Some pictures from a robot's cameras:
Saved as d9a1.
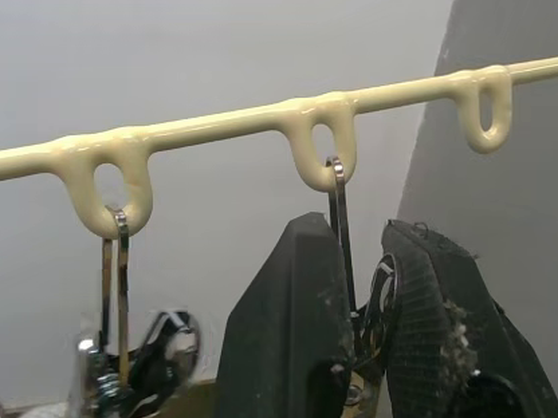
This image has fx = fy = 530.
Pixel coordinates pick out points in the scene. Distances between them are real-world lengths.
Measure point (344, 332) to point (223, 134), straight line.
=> Around 0.063 meters
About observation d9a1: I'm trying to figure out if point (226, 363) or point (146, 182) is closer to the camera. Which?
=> Point (226, 363)
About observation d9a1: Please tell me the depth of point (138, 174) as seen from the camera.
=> Around 0.113 meters
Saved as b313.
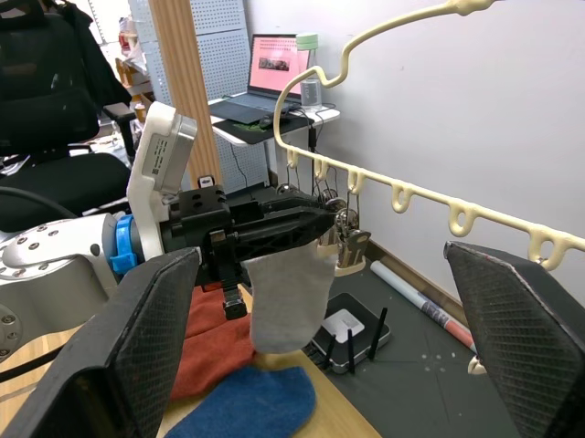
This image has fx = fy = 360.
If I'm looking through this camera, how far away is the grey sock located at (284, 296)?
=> Around 0.306 meters
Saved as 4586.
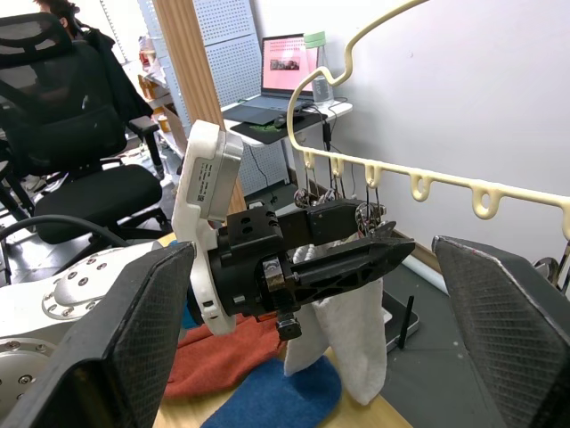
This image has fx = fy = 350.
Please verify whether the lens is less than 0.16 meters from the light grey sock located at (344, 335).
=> No
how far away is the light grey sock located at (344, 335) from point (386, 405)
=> Around 0.099 meters
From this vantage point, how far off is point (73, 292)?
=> Around 0.189 meters
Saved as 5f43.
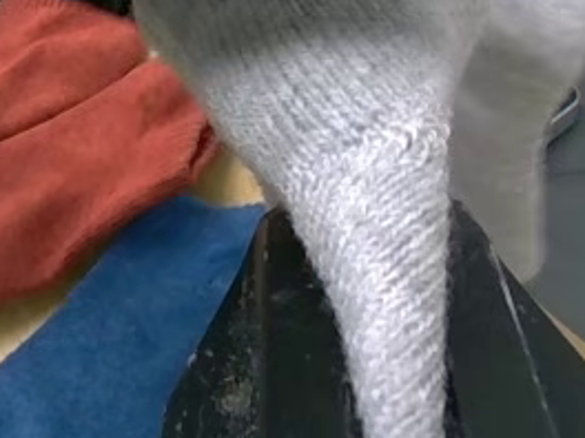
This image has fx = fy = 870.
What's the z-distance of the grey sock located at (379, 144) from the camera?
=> Around 0.070 meters
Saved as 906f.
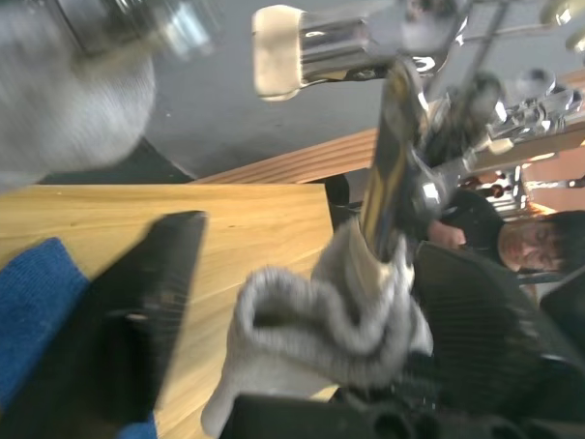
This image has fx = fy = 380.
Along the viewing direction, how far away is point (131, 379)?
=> Around 0.063 meters
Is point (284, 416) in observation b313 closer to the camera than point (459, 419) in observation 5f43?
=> No
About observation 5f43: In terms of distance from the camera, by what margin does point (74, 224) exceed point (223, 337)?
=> Around 0.260 meters
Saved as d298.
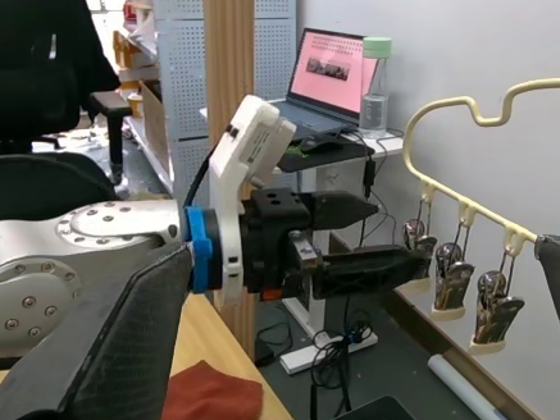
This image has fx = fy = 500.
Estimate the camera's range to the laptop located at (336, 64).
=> Around 1.392 meters
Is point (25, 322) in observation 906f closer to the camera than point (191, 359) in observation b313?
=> Yes
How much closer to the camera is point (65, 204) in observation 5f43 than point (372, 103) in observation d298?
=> 0.912 meters
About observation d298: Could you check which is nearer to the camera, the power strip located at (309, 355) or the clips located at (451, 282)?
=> The clips
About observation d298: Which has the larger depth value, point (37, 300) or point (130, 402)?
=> Point (37, 300)
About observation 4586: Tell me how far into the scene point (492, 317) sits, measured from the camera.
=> Around 0.078 meters
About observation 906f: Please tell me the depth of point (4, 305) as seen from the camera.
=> Around 0.209 meters
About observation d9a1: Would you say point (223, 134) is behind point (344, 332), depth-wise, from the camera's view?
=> Yes
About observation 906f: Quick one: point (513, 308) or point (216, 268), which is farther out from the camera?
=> Point (216, 268)
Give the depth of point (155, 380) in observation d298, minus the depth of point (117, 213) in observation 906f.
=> -0.206 meters
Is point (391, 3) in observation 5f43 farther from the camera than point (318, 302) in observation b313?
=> No
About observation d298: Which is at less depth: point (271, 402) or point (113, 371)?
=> Point (113, 371)
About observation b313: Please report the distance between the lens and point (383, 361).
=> Around 1.026 meters
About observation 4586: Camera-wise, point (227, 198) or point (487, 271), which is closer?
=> Point (487, 271)
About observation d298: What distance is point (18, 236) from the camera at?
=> Around 0.241 meters
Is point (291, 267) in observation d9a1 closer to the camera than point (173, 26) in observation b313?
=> Yes
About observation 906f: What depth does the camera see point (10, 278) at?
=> Around 0.216 meters
